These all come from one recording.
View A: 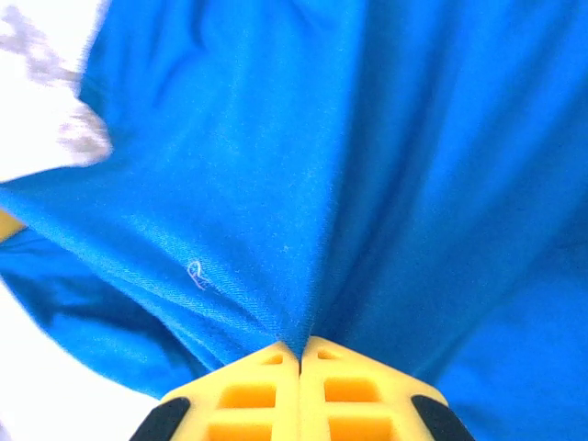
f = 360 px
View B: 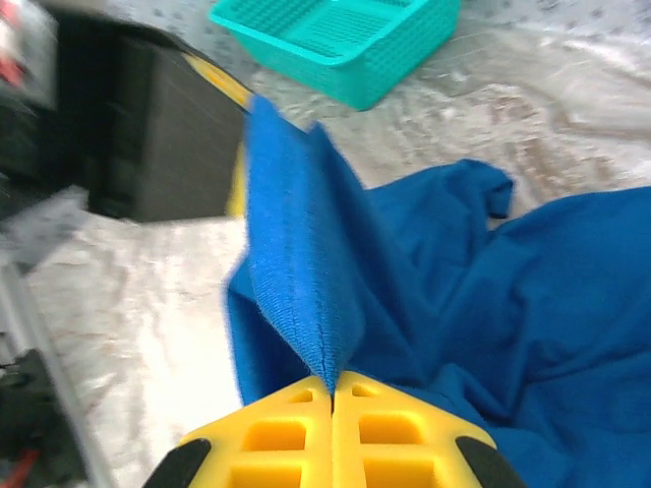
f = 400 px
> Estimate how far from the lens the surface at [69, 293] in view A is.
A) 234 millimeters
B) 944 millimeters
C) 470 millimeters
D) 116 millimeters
A
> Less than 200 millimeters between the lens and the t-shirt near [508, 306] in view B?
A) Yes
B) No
B
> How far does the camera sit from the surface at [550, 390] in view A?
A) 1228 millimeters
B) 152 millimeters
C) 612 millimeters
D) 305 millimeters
B
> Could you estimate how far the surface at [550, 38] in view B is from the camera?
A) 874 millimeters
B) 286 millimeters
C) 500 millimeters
C
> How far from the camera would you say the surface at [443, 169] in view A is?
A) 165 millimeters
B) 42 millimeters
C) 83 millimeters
A
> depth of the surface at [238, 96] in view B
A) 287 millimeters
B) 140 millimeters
B
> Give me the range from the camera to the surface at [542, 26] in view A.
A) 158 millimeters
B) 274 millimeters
A
